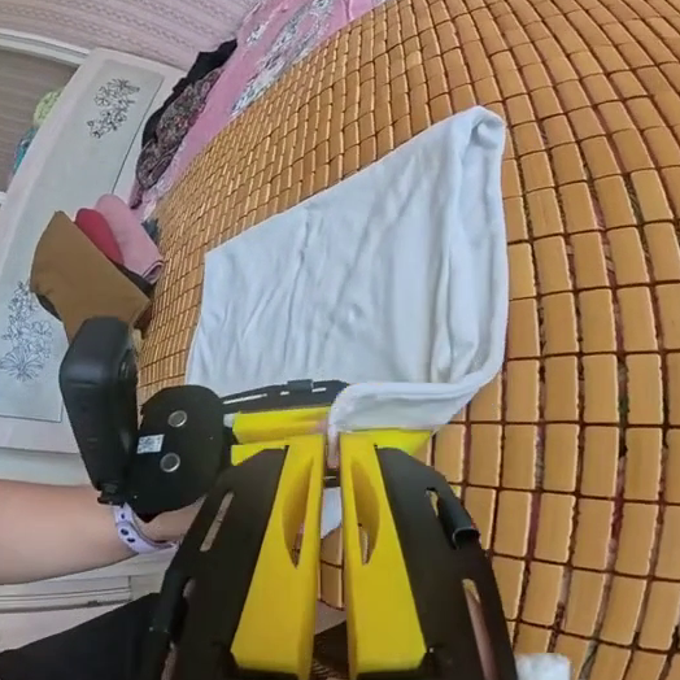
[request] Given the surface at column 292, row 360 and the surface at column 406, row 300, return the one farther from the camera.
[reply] The surface at column 292, row 360.
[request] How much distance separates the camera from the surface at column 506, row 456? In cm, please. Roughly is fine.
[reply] ~21 centimetres.
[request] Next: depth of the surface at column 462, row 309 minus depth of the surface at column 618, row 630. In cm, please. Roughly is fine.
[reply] ~13 centimetres.
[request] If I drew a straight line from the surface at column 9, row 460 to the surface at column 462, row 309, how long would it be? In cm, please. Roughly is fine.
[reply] ~162 centimetres.
